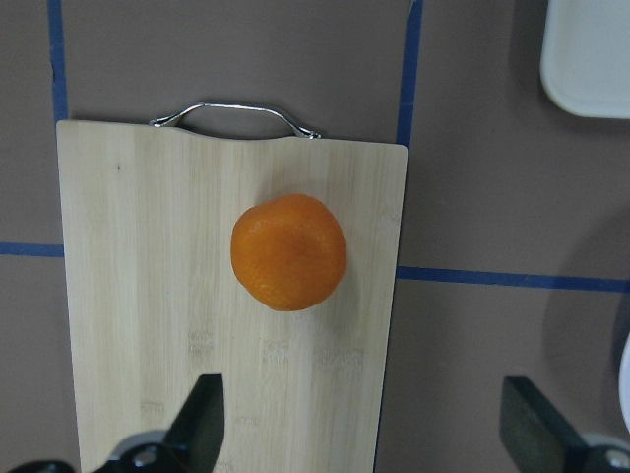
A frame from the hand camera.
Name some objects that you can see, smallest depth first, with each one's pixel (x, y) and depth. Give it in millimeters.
- orange fruit: [287, 251], 238 mm
- white plate: [585, 66], 252 mm
- blue tape: [410, 50], 255 mm
- blue tape: [55, 27], 259 mm
- blue tape: [549, 282], 295 mm
- wooden cutting board: [157, 304], 298 mm
- blue tape: [6, 248], 301 mm

